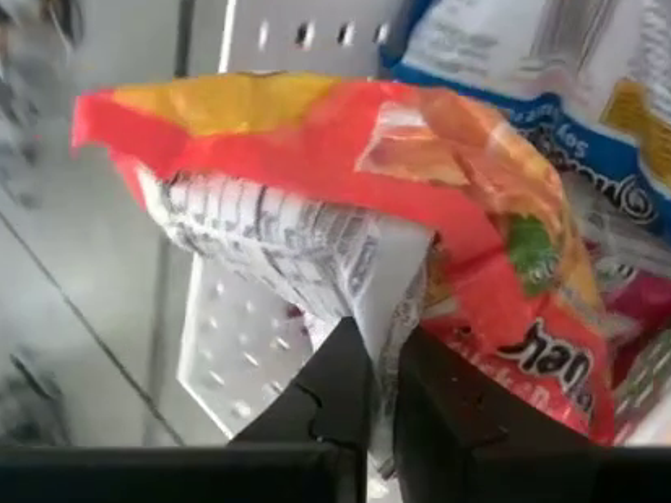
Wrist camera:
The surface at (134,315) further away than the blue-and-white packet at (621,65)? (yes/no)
yes

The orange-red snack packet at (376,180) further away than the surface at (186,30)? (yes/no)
no

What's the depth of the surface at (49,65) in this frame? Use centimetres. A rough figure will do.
approx. 263 centimetres

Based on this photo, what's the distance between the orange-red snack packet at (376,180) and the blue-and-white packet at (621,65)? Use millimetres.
approx. 107 millimetres

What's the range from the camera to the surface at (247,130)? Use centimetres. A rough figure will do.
approx. 10 centimetres

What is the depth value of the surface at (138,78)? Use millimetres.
approx. 2117 millimetres

